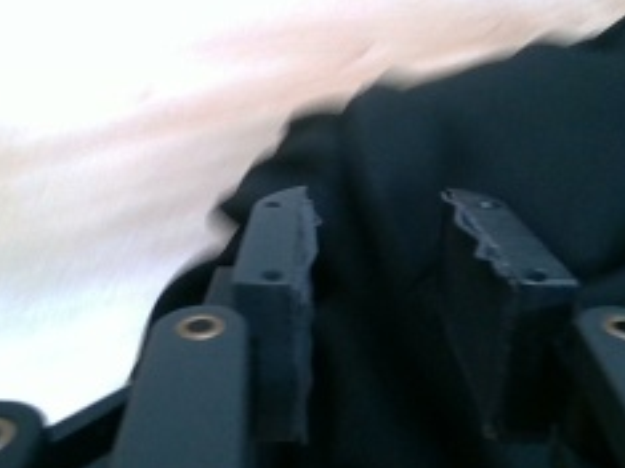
Note to self: check how much farther pixel [232, 182] is from the camera than pixel [482, 291]. (Unit: inches)

Approximately 4.2 inches.

i need the depth for pixel [347, 373]
(Unit: inches)

Approximately 5.6 inches.

How far is pixel [496, 354] from where the picture was taken? (Unit: inches)

Approximately 3.2 inches.

Find the depth of pixel [123, 11]. (Unit: inches)

Approximately 8.4 inches.

Okay, pixel [206, 152] versus pixel [144, 410]: which one's closer to the camera?

Pixel [144, 410].

